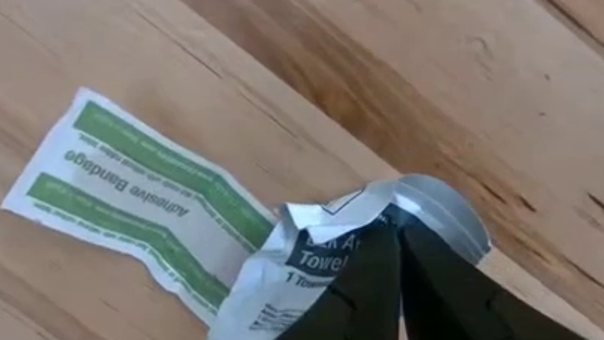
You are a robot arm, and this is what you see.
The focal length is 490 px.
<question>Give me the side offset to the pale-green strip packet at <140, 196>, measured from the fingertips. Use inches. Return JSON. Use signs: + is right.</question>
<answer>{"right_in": -2.4}</answer>
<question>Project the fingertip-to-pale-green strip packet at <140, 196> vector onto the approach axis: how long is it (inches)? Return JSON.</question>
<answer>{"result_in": 0.2}</answer>
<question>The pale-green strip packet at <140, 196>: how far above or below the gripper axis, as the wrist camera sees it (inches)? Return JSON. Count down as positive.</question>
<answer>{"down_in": -0.3}</answer>
